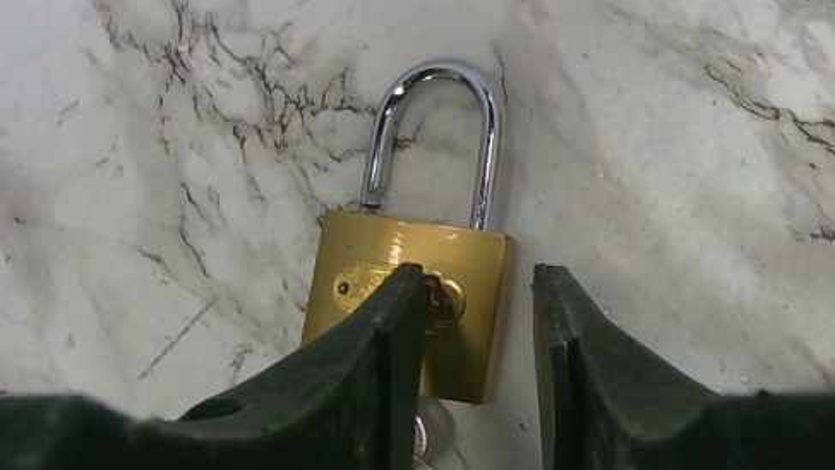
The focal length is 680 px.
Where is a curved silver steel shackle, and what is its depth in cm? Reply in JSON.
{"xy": [441, 69], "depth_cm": 17.9}
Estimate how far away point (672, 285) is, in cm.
15.8
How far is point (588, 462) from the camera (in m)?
0.074
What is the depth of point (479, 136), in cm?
17.5
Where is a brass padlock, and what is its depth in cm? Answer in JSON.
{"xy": [364, 246], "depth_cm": 16.1}
